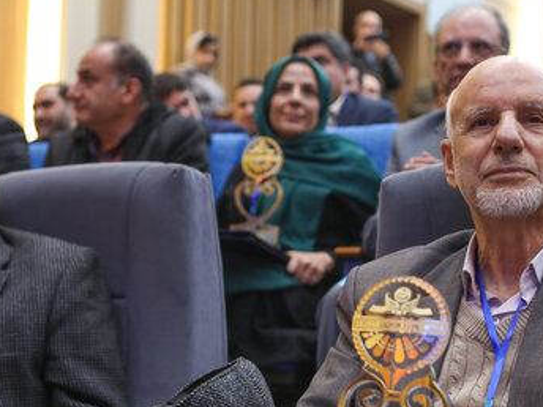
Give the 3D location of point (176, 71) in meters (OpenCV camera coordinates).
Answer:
(-0.45, -0.62, 5.82)

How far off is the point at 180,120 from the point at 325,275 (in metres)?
0.81

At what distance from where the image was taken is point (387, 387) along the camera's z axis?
4.90 ft

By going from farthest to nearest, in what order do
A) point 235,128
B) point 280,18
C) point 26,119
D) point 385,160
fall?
point 280,18 > point 26,119 > point 235,128 > point 385,160

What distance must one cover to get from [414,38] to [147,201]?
26.0ft

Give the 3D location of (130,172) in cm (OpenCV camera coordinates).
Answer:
(-26, -6, 227)

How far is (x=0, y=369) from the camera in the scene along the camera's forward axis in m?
2.14

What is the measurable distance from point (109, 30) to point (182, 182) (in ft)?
14.9

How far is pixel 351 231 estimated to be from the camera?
383 cm

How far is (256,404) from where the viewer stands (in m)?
1.76

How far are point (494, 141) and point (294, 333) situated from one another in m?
1.76

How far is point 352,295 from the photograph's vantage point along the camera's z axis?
6.04 feet

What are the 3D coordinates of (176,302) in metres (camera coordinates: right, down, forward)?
(-0.17, 0.17, 2.15)

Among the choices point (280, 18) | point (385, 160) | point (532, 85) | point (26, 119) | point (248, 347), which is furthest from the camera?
point (280, 18)

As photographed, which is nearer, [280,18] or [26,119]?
[26,119]

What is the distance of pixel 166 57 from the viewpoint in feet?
23.1

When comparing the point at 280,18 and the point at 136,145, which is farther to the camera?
the point at 280,18

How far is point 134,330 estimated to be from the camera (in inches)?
86.3

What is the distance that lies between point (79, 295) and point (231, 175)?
5.97 feet

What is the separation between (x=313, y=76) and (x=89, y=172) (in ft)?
6.05

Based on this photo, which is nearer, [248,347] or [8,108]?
[248,347]

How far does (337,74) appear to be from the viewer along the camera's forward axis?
16.2ft

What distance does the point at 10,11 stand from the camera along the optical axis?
6343 mm
